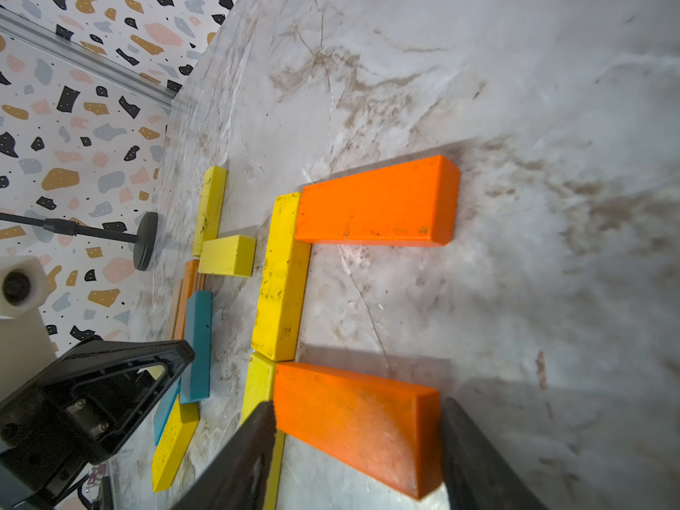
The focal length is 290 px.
[request] How far off is the flat rectangular orange-painted wooden plank at (353, 425) from whoever took this picture?
1. 0.05m
2. 0.15m
3. 0.07m
4. 0.11m
[reply] 4.
[request] What's the camera depth reading for pixel (630, 213)?
1. 0.07m
2. 0.04m
[reply] 1.
[request] is pixel (181, 476) closer than 0.39m to the camera
1. No
2. Yes
[reply] 2.
[request] distance camera pixel (83, 356)
1. 0.13m
2. 0.21m
3. 0.32m
4. 0.08m
[reply] 2.
[request] How much more remote from the camera is pixel (322, 462) than pixel (399, 239)? Roughly is fine.
[reply] 0.03m
